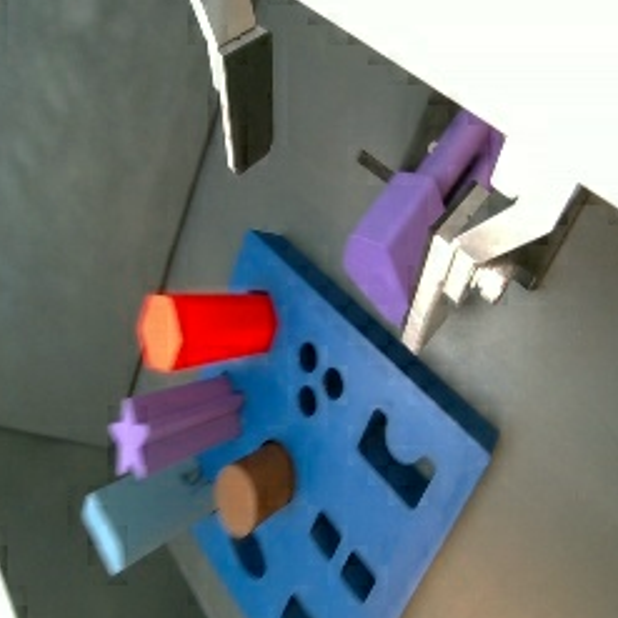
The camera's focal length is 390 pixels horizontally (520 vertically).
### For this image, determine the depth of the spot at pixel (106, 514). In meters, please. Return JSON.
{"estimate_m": 0.295}

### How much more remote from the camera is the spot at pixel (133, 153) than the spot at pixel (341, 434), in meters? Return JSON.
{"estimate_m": 0.117}

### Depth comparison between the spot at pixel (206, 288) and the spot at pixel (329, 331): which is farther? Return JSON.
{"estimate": "spot at pixel (206, 288)"}

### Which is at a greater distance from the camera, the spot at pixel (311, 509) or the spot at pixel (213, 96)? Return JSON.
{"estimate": "spot at pixel (213, 96)"}

